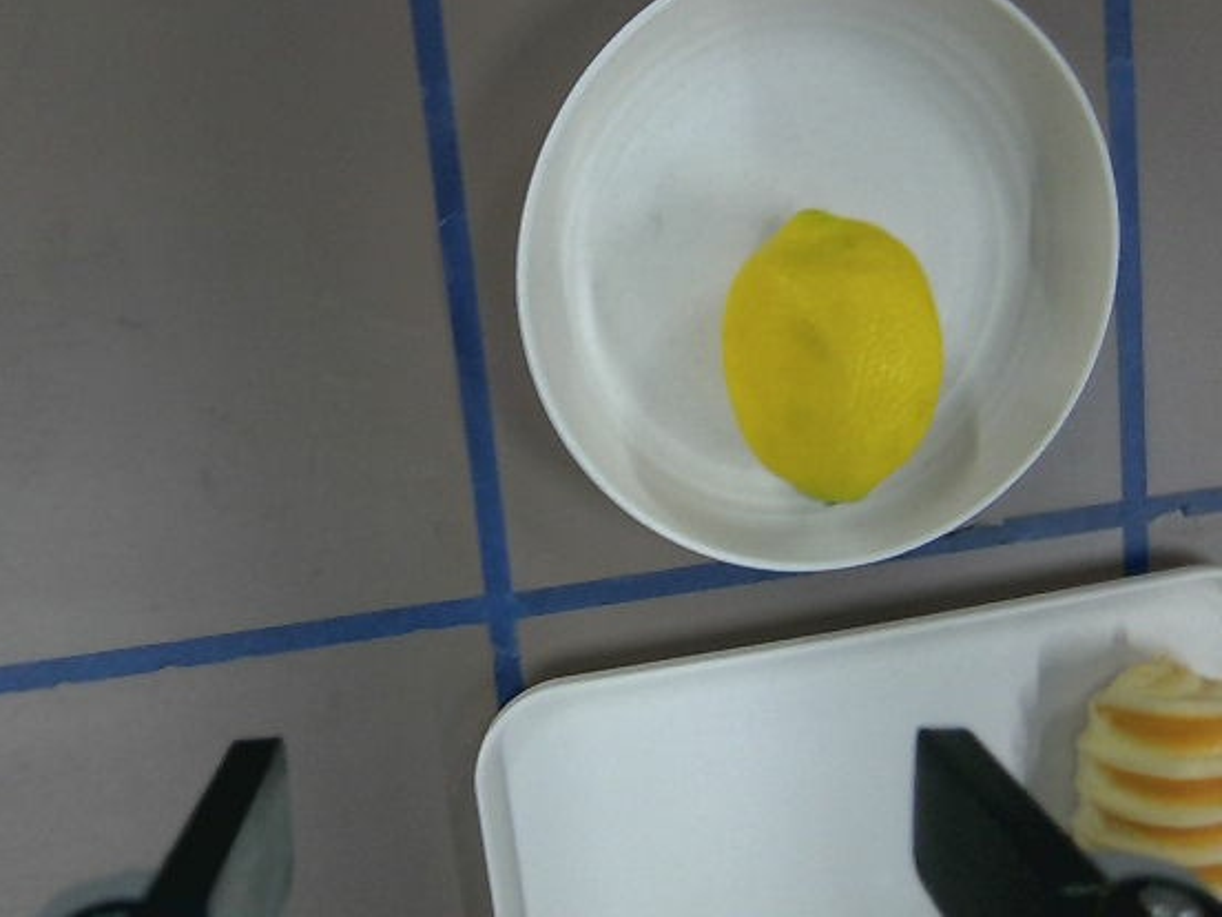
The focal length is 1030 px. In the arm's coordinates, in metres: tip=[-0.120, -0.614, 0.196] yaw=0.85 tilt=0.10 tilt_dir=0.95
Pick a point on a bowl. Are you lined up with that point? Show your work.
Bowl: pixel (855, 80)
Where the gripper would land: (499, 495)
Gap right in the image ≈ 0.120 m
Gap up in the image ≈ 0.136 m
Image right, in the arm's axes = (cos(yaw), sin(yaw)) = (cos(0.85), sin(0.85)) = (0.660, 0.751)
Image up, in the arm's axes = (-sin(yaw), cos(yaw)) = (-0.751, 0.660)
Move = gap right × image right + gap up × image up = 0.120 × (0.660, 0.751) + 0.136 × (-0.751, 0.660) = (-0.023, 0.180) m
New position = tip + move = (-0.120, -0.614) + (-0.023, 0.180) = (-0.143, -0.434) m
Length of the move = √((-0.023)² + 0.180²) = 0.181 m
Lined up (within 0.02 m)? 0.181 ≥ 0.02, so no
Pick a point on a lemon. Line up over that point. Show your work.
Lemon: pixel (835, 357)
Where the gripper would land: (499, 495)
Gap right in the image ≈ 0.091 m
Gap up in the image ≈ 0.049 m
Image right, in the arm's axes = (cos(yaw), sin(yaw)) = (cos(0.85), sin(0.85)) = (0.660, 0.751)
Image up, in the arm's axes = (-sin(yaw), cos(yaw)) = (-0.751, 0.660)
Move = gap right × image right + gap up × image up = 0.091 × (0.660, 0.751) + 0.049 × (-0.751, 0.660) = (0.023, 0.101) m
New position = tip + move = (-0.120, -0.614) + (0.023, 0.101) = (-0.097, -0.513) m
Length of the move = √(0.023² + 0.101²) = 0.104 m
Lined up to begin with (within 0.02 m)? 0.104 ≥ 0.02, so no
